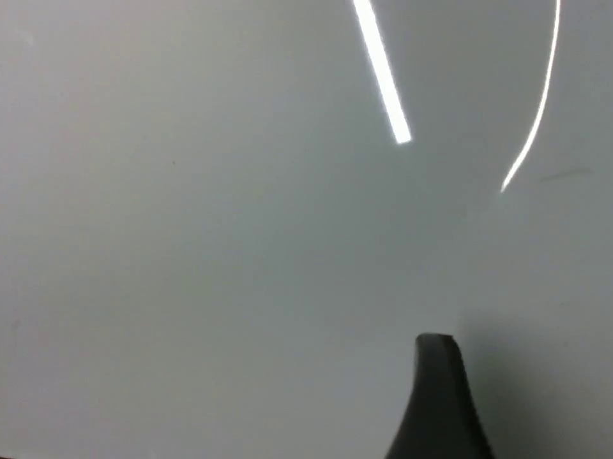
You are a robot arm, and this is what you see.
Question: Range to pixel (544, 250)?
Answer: 126 millimeters

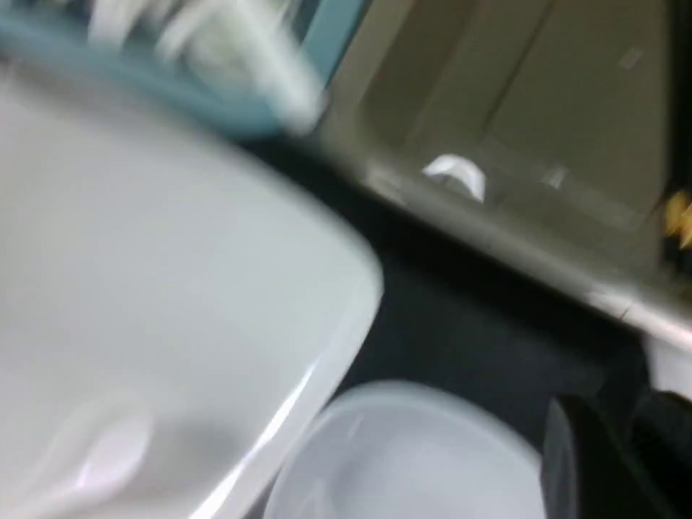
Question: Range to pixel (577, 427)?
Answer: 97 millimeters

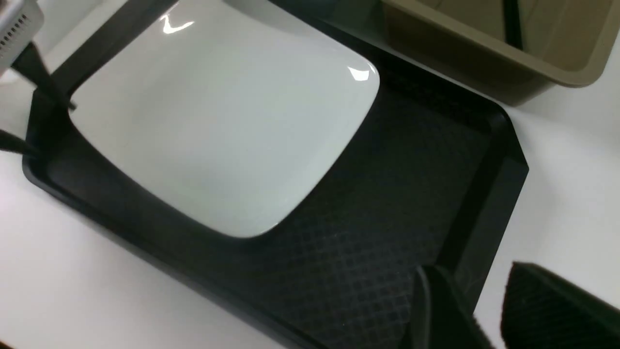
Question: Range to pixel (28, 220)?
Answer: 391 millimeters

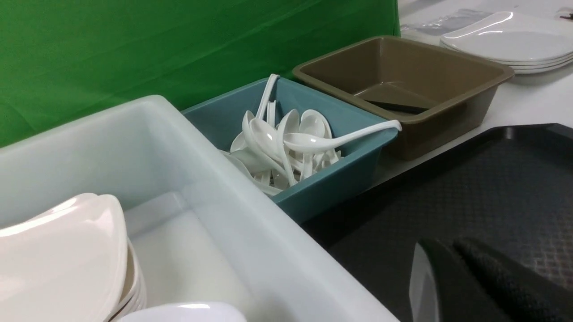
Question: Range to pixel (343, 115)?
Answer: 597 millimeters

